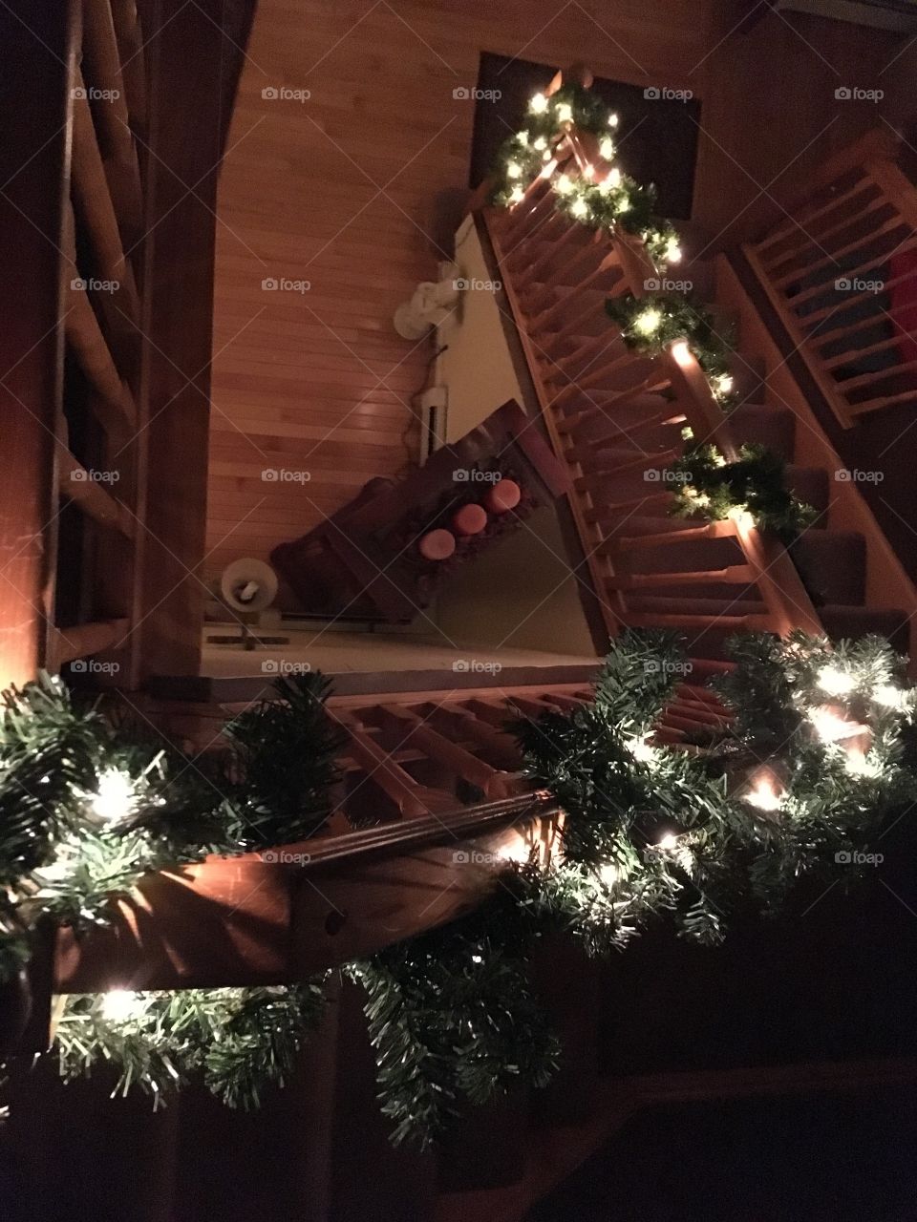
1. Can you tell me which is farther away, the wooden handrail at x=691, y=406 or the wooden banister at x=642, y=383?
The more distant is the wooden banister.
